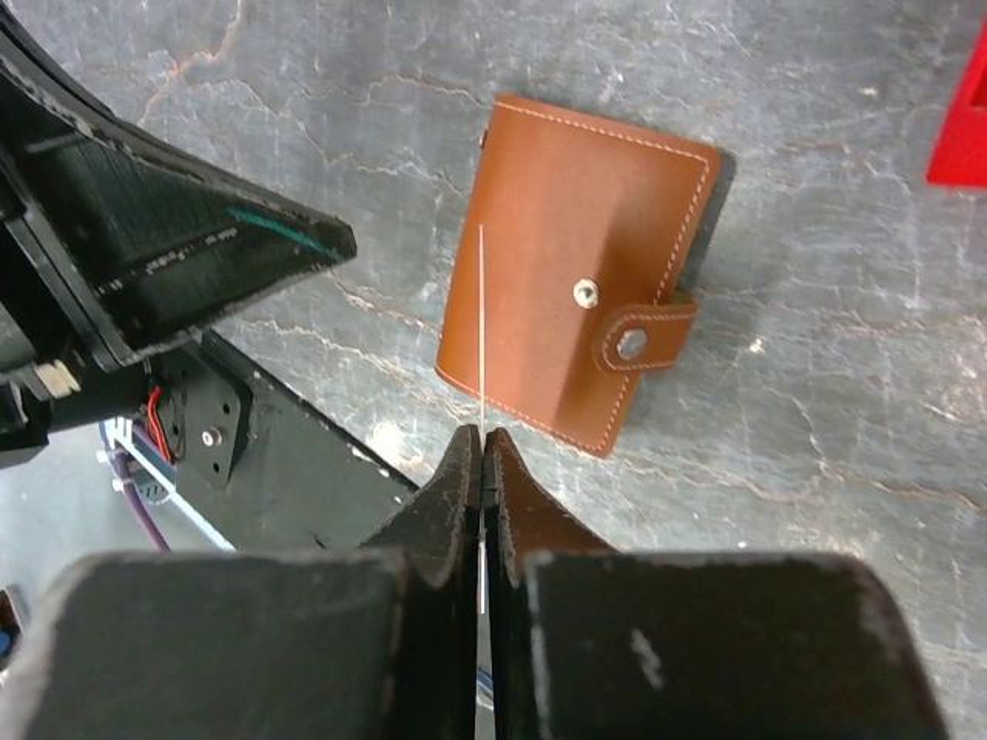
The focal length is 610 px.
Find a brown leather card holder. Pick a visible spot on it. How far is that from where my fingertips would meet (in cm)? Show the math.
Where the fingertips would meet: at (482, 443), depth ≈ 14.9 cm
Brown leather card holder: at (588, 204), depth ≈ 19.0 cm
Ahead = object depth − fingertip depth = 19.0 − 14.9 = 4.1 cm
Right of the fingertips ≈ 3.3 cm
Down from the fingertips ≈ -7.0 cm
Straight-line distance = √(ahead² + right² + down²) = √(4.1² + 3.3² + (-7.0)²) = 8.8 cm
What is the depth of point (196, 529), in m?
0.377
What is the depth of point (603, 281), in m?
0.193
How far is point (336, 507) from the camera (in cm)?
30.2
